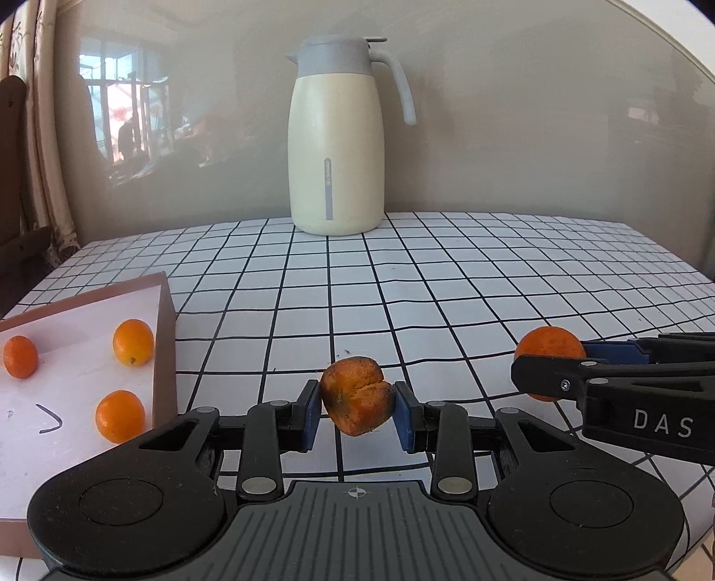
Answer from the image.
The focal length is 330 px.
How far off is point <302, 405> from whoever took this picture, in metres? 0.112 metres
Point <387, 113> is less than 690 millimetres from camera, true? Yes
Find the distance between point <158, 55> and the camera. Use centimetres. 36.5 centimetres
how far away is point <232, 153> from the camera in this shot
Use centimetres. 48.0 centimetres
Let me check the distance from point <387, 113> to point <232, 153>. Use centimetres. 26.0 centimetres
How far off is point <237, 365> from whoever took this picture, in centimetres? 22.3 centimetres
